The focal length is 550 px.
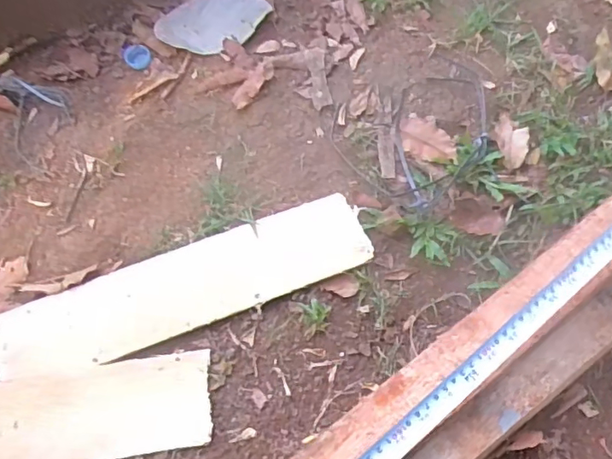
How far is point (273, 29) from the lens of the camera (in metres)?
0.782

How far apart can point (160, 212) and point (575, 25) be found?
0.595 metres

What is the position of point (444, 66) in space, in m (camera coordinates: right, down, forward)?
(0.183, -0.215, 0.713)

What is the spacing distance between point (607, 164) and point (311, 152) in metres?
0.355

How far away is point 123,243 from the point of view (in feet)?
2.196

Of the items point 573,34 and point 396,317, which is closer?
point 396,317

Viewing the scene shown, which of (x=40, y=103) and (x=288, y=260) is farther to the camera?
(x=40, y=103)

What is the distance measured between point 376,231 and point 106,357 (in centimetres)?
31.8

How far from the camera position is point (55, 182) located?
0.716 metres

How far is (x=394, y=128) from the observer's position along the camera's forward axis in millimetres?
679

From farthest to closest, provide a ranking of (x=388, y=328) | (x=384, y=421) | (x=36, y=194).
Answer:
(x=36, y=194), (x=388, y=328), (x=384, y=421)

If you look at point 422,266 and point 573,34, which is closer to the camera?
point 422,266

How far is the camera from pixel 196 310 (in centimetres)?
60.7

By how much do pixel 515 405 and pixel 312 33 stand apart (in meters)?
0.547

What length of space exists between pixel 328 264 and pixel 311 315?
59 millimetres

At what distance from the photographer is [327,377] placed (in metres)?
0.568

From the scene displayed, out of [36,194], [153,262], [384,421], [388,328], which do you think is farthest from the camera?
[36,194]

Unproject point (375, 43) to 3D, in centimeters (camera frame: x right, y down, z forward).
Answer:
(9.5, -25.2, 74.4)

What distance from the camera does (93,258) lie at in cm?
66.8

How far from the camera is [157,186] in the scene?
2.292 ft

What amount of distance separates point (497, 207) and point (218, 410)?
0.372m

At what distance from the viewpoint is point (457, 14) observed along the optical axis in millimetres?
740

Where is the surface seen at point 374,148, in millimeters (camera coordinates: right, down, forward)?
(85, -100, 677)
